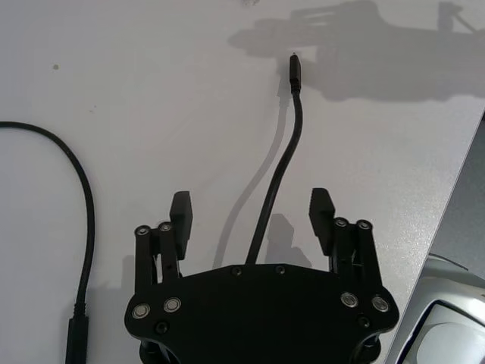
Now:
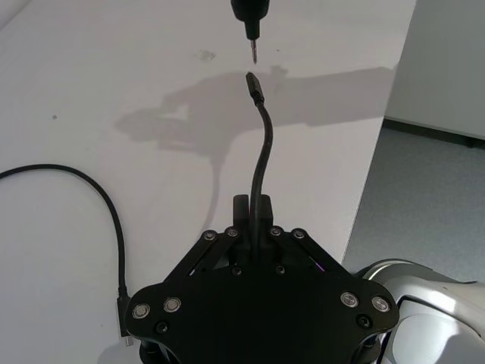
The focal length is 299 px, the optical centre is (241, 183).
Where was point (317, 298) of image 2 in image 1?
on the gripper
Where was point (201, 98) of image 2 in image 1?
[239, 50]
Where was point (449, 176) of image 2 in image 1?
out of view
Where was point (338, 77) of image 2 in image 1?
[418, 33]
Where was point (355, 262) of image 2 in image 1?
hidden
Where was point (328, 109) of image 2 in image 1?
[402, 75]
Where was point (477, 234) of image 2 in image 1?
out of view
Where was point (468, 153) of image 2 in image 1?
out of view
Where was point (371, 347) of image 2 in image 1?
on the gripper
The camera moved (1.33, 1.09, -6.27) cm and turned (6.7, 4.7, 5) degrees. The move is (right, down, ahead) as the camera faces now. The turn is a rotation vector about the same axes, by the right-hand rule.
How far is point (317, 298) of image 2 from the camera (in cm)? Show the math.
In image 1: it moves with the camera, so can't triangulate
Depth by eye ≈ 10.3 cm
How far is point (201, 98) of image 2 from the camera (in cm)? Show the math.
In image 1: (239, 50)
Lens distortion: small
With the camera's turn undone = (239, 50) rotated by (-6.7, -4.7, -5) degrees = (205, 91)
Disparity in y = 91 - 98 = -7 px, too small to triangulate
Depth by eye ≈ 35.3 cm
